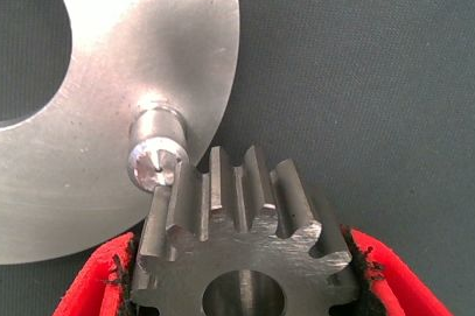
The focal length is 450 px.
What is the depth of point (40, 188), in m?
0.135
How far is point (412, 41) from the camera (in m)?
0.132
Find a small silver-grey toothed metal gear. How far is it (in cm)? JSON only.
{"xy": [215, 230], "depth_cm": 7.6}
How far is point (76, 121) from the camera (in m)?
0.129
